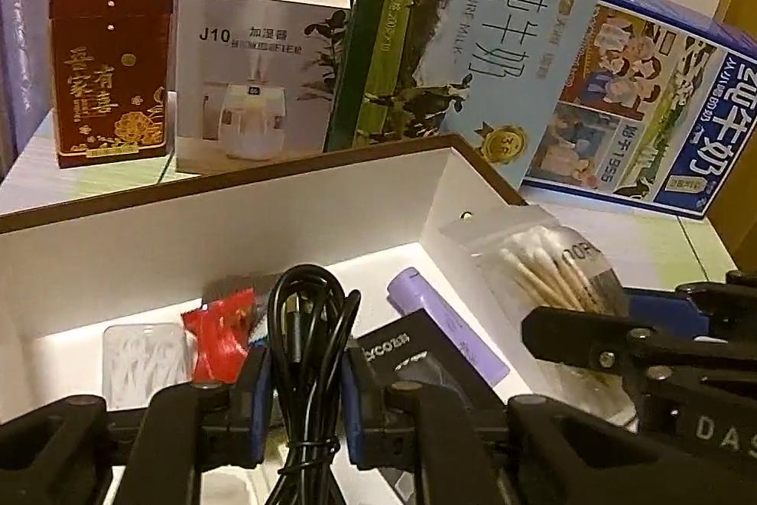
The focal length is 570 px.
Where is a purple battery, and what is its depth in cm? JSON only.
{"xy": [440, 320], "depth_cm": 40.2}
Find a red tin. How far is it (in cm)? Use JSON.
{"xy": [110, 79], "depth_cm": 45.6}
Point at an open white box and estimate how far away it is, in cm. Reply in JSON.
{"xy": [140, 241], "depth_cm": 34.7}
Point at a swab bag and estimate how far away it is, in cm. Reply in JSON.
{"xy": [543, 262], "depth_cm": 18.0}
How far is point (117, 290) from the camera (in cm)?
36.8
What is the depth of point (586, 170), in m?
0.567
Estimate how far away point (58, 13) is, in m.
0.403
